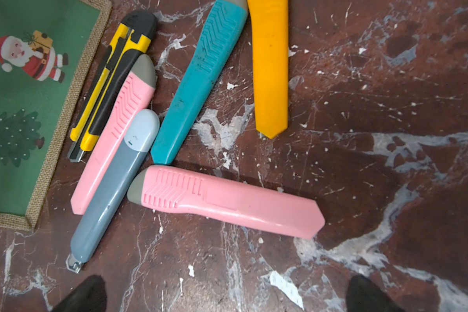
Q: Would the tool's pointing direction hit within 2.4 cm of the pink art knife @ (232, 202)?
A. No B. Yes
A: A
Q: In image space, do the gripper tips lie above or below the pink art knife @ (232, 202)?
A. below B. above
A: A
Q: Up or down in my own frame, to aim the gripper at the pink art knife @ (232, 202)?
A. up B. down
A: B
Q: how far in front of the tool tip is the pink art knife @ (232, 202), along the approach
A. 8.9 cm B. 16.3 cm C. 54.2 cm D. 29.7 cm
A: A
